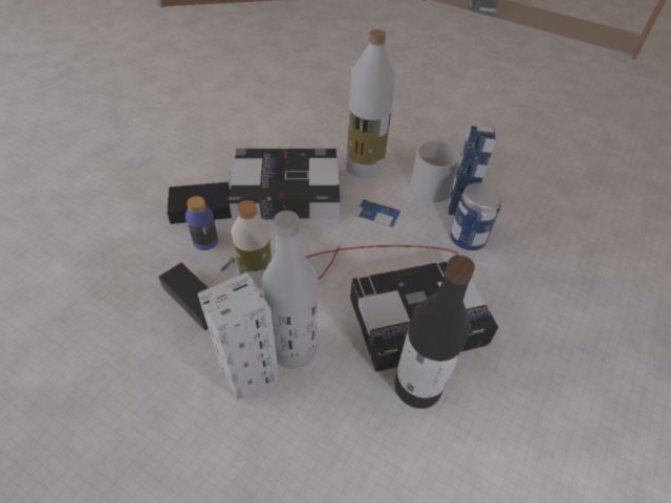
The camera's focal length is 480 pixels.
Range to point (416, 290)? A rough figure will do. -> roughly 0.81 m
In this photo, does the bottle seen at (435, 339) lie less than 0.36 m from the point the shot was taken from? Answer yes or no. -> no
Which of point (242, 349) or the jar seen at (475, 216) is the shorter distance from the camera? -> point (242, 349)
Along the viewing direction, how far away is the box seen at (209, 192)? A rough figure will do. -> roughly 0.99 m
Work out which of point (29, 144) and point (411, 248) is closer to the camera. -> point (411, 248)
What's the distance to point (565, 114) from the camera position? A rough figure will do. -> roughly 1.29 m
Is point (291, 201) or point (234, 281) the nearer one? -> point (234, 281)
